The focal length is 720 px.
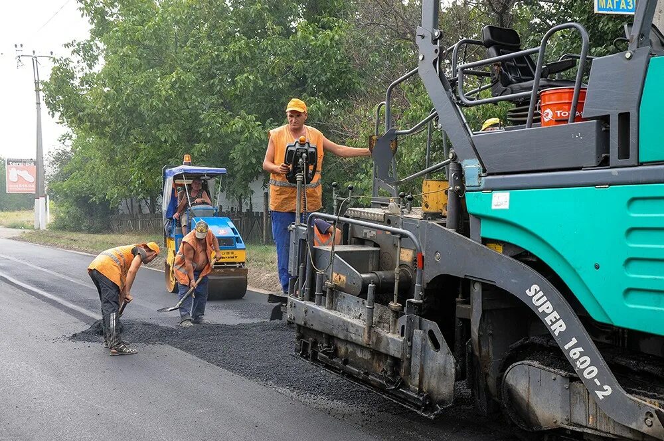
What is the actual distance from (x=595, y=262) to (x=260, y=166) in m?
14.7

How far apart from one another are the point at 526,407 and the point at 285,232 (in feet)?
12.3

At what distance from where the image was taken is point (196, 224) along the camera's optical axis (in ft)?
31.3

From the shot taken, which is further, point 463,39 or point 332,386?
point 332,386

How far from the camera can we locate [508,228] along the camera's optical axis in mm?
4105

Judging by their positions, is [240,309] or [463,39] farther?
[240,309]

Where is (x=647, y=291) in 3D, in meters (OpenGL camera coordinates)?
(1.50, -0.34, -3.39)

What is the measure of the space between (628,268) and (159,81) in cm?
1575

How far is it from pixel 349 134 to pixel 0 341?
7.86 metres

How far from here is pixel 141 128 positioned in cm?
1903

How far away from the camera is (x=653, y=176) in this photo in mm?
3338

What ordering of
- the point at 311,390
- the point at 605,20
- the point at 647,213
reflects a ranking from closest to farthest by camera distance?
the point at 647,213
the point at 311,390
the point at 605,20

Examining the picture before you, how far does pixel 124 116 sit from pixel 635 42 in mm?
17059

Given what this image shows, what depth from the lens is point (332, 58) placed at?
16.6 m

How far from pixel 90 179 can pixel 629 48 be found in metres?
29.2

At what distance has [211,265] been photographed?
31.2 ft

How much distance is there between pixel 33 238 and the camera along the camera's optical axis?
1160 inches

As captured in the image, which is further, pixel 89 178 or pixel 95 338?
pixel 89 178

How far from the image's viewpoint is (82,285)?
12.8 meters

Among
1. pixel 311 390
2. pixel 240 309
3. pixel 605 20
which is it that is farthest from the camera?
pixel 240 309

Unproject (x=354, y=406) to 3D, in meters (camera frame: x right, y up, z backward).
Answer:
(0.18, -1.42, -5.46)

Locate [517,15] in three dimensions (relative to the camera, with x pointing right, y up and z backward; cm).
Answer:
(291, 322, -1123)

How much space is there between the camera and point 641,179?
3.38 m
